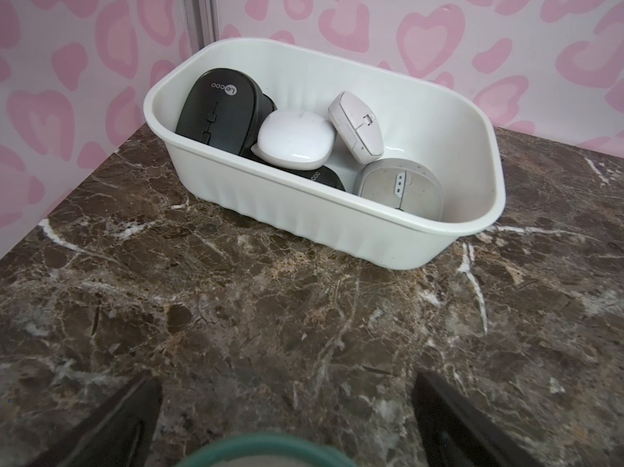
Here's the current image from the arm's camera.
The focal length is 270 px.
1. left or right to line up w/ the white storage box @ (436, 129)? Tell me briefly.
Right, that's it.
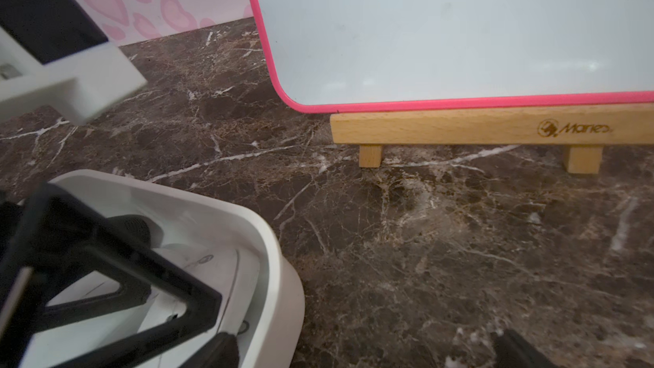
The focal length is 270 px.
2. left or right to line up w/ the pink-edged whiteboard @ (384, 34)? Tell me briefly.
Right, that's it.
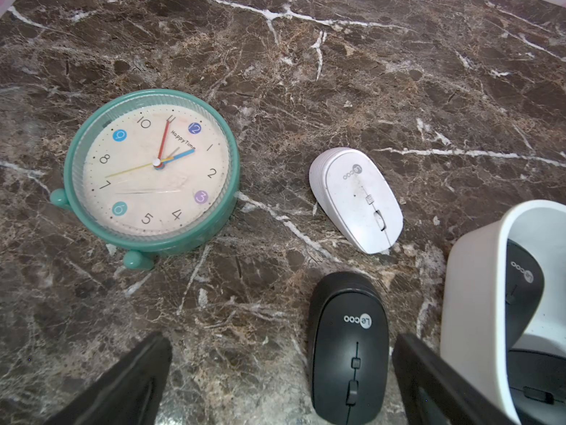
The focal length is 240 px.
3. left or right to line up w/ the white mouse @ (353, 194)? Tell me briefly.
Right, that's it.
